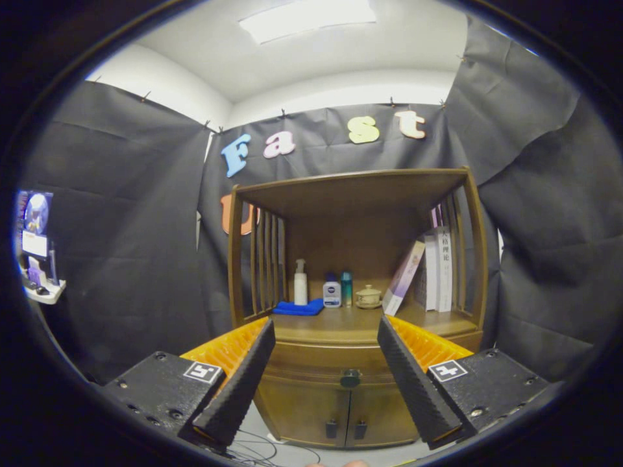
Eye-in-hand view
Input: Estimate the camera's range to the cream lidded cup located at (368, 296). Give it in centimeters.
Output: About 60.0 cm.
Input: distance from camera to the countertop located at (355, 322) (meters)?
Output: About 0.483 m.
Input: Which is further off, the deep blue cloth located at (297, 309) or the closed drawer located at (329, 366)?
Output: The deep blue cloth.
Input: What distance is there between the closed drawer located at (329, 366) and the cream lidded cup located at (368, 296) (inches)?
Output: About 12.1 in.
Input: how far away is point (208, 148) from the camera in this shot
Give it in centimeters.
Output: About 136.5 cm.
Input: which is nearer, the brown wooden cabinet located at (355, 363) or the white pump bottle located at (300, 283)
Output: The brown wooden cabinet.
